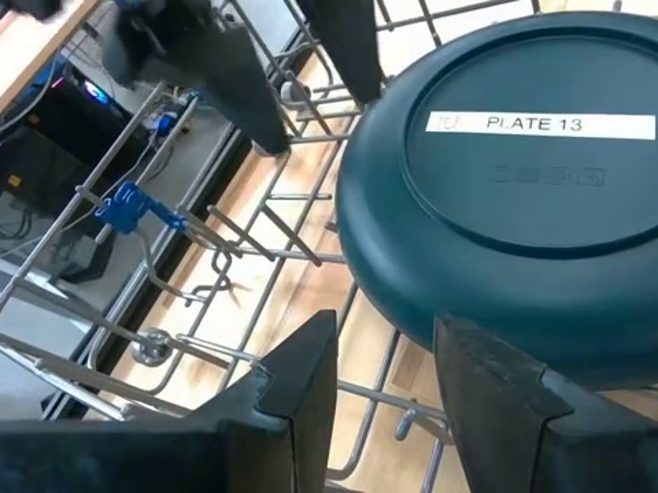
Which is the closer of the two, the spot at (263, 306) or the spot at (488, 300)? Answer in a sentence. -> Looking at the spot at (263, 306) and the spot at (488, 300), the camera sits closer to the spot at (488, 300).
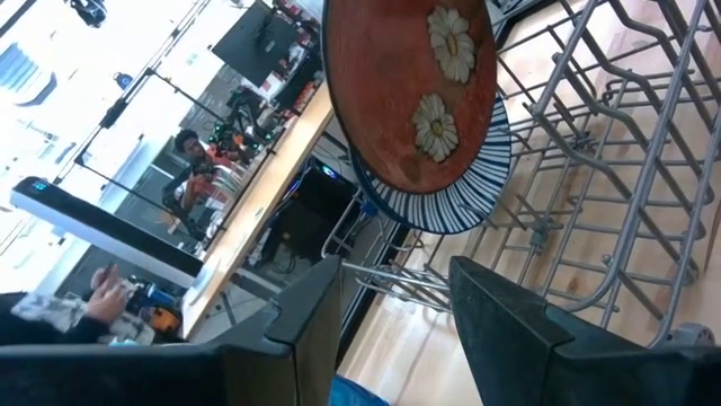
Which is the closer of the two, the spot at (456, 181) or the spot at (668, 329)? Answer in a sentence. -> Looking at the spot at (456, 181) and the spot at (668, 329), the camera sits closer to the spot at (668, 329).
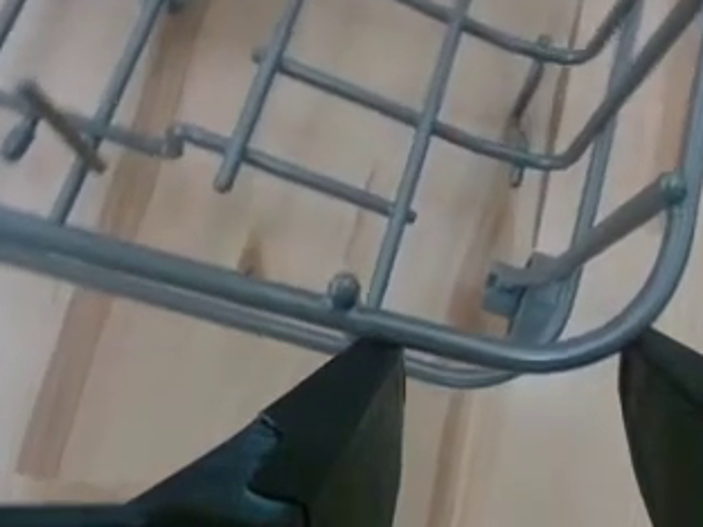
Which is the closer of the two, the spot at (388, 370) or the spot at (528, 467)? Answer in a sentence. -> Looking at the spot at (388, 370) and the spot at (528, 467), the camera sits closer to the spot at (388, 370).
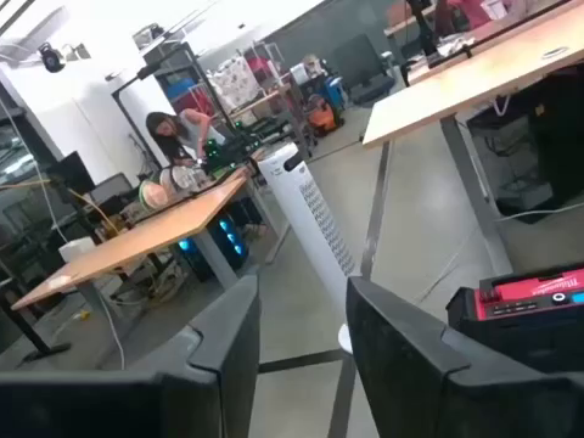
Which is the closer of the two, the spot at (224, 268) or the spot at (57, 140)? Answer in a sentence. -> Looking at the spot at (224, 268) and the spot at (57, 140), the camera sits closer to the spot at (224, 268).
